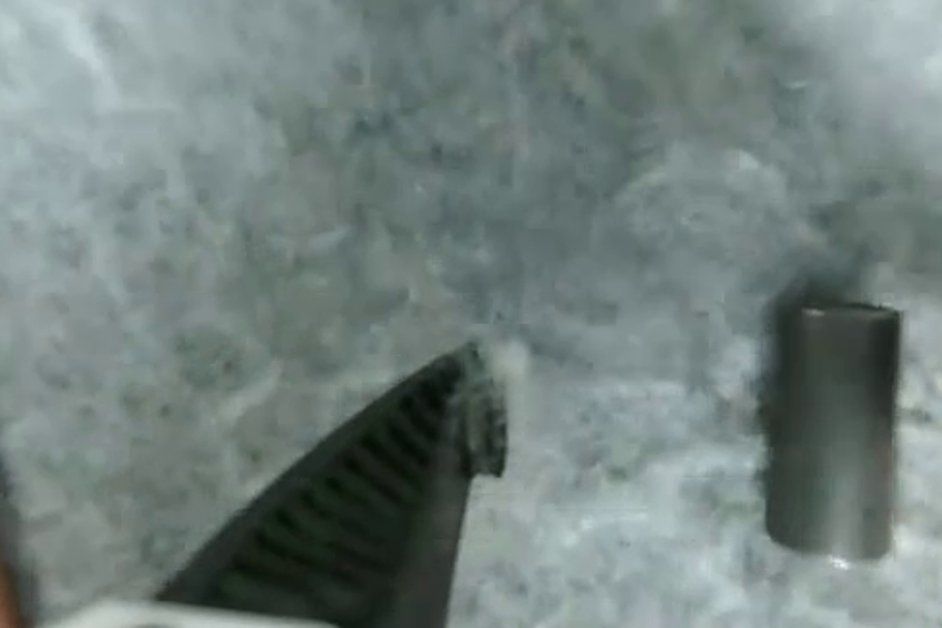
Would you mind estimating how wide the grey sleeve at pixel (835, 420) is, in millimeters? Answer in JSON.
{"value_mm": 20}
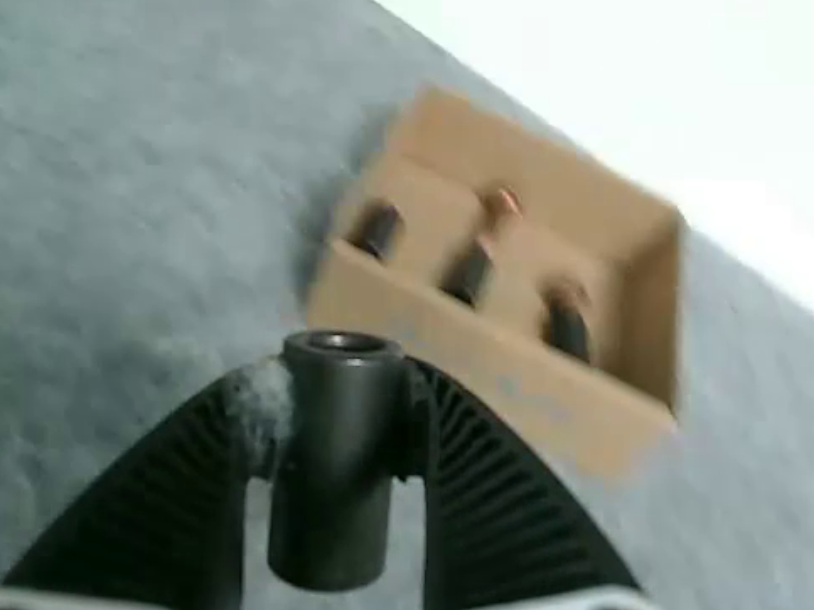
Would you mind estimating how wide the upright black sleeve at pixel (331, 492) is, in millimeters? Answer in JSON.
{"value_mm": 16}
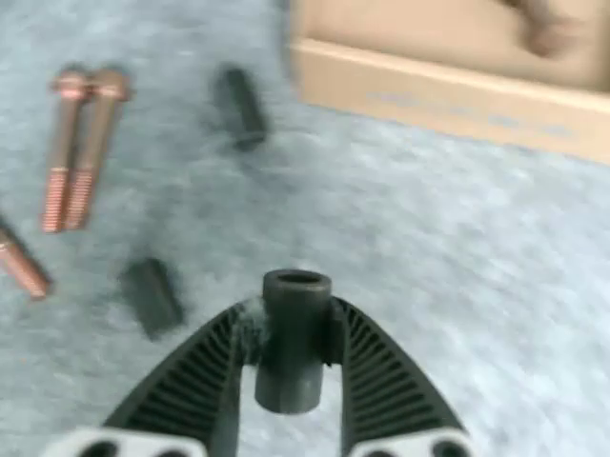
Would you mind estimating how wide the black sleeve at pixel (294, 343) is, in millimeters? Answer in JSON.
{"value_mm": 19}
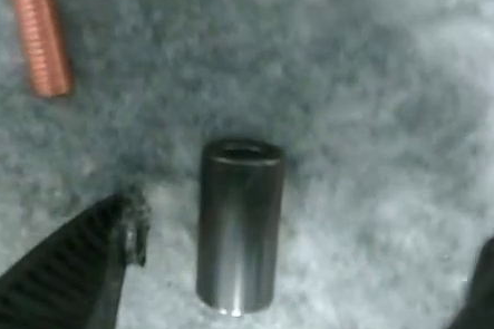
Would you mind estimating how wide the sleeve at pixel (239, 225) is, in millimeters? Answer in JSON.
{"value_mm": 18}
